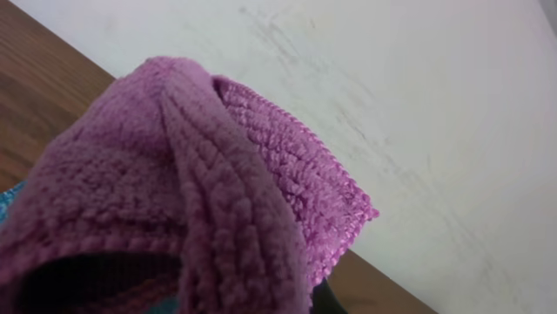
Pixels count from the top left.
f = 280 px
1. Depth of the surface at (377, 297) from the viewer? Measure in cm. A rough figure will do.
47
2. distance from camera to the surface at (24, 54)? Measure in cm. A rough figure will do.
26
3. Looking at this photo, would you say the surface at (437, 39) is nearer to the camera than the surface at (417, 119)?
Yes
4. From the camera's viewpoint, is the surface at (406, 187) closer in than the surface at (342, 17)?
No
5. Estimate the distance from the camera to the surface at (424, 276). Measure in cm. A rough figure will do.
55
